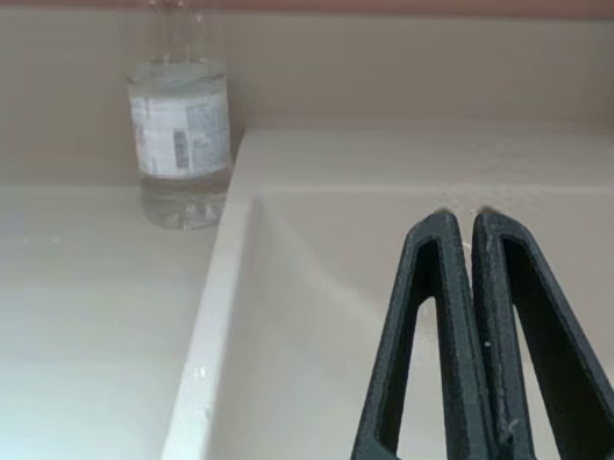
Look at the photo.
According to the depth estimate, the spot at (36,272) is 506 mm from the camera.
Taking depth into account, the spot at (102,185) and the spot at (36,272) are 124 mm apart.
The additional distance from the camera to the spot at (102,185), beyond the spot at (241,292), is 224 mm.
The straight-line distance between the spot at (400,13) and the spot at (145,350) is 302 mm.
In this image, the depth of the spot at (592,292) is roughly 497 mm.
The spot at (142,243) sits 536 mm from the camera.
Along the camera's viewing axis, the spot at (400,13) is 556 mm out.
